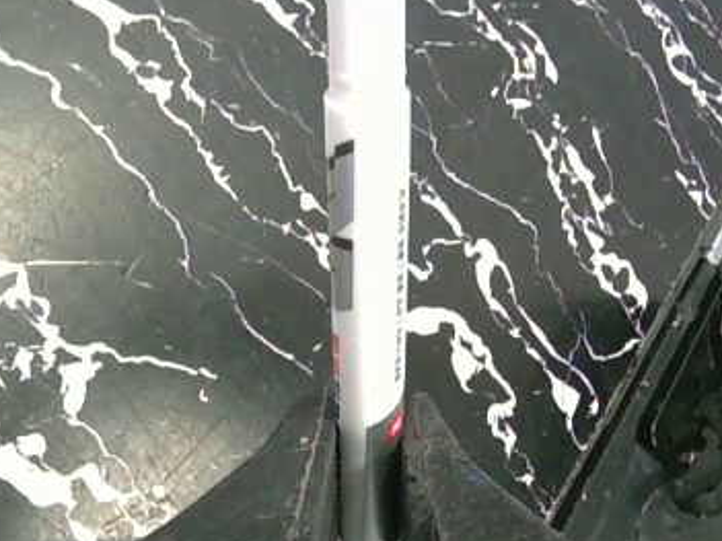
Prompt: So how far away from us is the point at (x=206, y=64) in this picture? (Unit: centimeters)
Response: about 30.8 centimeters

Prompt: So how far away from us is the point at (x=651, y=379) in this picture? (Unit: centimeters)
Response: about 40.5 centimeters

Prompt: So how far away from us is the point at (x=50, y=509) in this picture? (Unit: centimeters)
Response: about 24.5 centimeters

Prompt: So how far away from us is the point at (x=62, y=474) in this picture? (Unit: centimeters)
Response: about 25.0 centimeters

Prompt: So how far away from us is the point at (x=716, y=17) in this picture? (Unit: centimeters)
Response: about 51.4 centimeters

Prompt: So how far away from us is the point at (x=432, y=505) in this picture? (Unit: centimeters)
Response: about 9.0 centimeters

